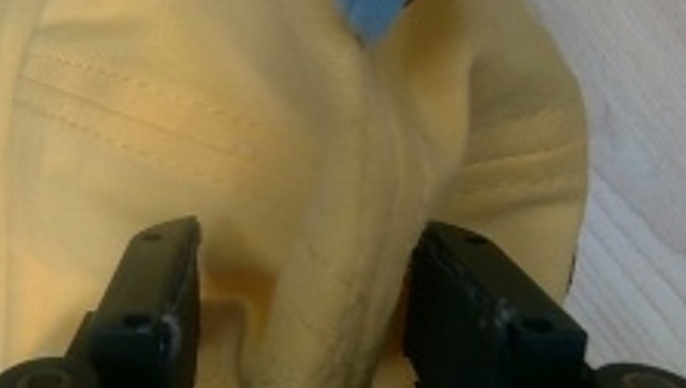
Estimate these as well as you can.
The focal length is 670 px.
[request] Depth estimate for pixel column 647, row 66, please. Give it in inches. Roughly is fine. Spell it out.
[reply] Eight inches
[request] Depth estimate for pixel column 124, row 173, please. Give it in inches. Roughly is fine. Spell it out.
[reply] Five inches
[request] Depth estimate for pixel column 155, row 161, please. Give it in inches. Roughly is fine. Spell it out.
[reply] Five inches
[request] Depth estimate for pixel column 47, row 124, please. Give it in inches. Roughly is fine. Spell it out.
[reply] Six inches
